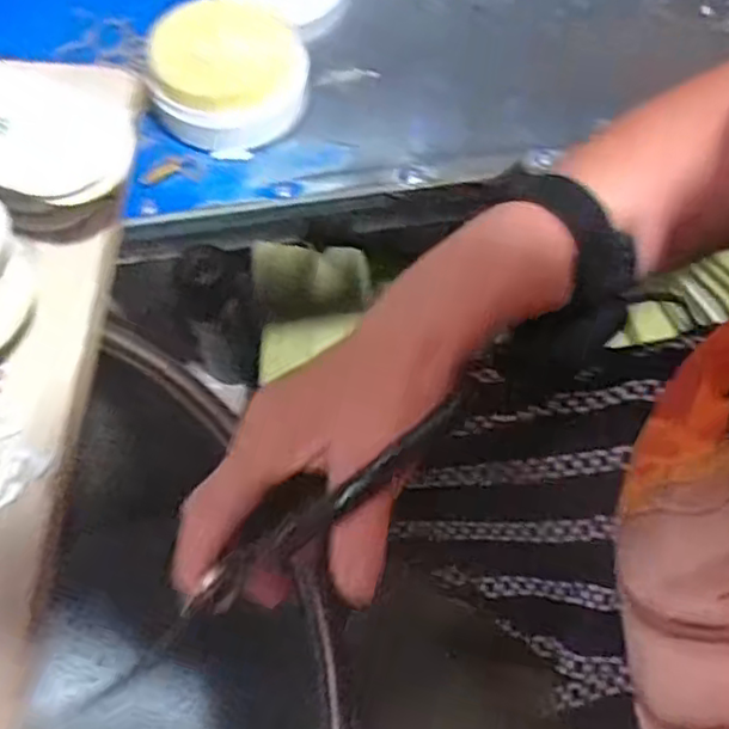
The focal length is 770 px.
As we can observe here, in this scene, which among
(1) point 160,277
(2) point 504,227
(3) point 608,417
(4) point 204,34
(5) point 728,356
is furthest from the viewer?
(1) point 160,277

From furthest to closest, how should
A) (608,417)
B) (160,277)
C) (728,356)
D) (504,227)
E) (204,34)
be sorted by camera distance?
(160,277)
(204,34)
(608,417)
(504,227)
(728,356)

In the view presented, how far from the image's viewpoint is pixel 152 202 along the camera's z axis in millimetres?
491

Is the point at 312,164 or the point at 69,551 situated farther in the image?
the point at 69,551

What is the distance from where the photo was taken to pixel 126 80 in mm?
476

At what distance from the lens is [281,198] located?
1.606ft

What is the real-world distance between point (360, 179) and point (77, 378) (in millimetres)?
213

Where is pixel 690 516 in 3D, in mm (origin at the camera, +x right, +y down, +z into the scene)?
(102, 48, 237)

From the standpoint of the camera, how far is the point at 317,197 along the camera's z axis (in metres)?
0.493

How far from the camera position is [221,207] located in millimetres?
488

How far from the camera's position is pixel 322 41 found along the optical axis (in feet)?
1.776

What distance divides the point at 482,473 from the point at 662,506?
8.20 inches

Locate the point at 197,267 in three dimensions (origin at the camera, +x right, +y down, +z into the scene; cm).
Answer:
(-18.9, -11.1, 87.7)

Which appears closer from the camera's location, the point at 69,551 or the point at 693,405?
the point at 693,405

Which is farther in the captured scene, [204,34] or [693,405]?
[204,34]

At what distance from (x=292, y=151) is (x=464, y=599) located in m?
0.310

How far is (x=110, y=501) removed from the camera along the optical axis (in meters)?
0.923

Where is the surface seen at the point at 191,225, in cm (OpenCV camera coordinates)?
(-11.1, -9.0, 49.7)

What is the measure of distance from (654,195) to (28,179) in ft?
0.949

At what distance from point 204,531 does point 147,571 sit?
2.361 feet

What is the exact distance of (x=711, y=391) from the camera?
0.254 m

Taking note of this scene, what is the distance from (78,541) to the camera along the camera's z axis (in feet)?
2.969
